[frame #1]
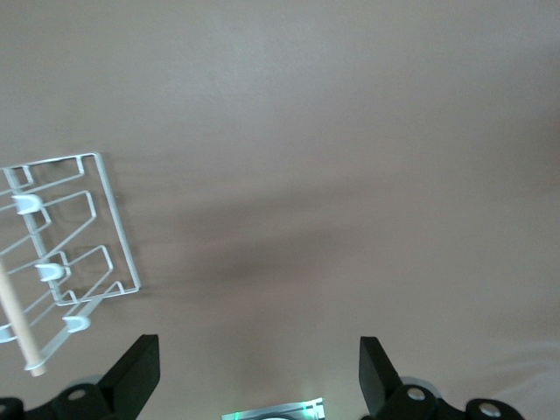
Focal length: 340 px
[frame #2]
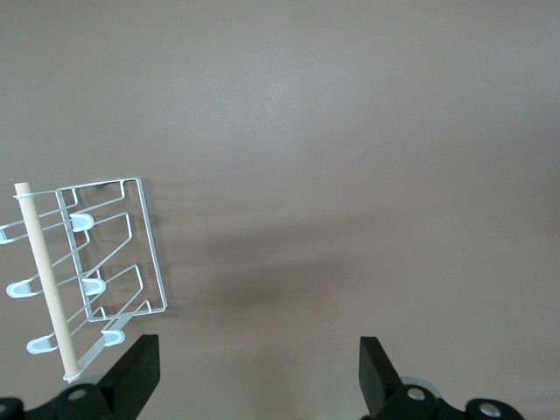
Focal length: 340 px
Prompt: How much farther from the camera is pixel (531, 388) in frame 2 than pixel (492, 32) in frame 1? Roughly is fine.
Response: 15 centimetres.

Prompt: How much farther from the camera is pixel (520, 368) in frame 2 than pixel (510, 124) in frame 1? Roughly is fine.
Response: 10 centimetres.

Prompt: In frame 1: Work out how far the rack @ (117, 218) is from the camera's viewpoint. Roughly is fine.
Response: 52 centimetres.

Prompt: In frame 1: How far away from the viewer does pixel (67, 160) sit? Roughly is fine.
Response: 50 centimetres.

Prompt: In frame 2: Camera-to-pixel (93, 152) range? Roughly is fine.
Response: 53 centimetres.

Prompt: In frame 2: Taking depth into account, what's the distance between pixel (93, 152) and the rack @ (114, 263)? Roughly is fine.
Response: 18 centimetres.

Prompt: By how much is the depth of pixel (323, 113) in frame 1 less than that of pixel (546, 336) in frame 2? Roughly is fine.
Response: 11 centimetres.

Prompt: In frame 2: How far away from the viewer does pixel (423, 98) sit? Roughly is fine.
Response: 53 centimetres.

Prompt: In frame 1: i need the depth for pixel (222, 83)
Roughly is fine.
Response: 48 centimetres.

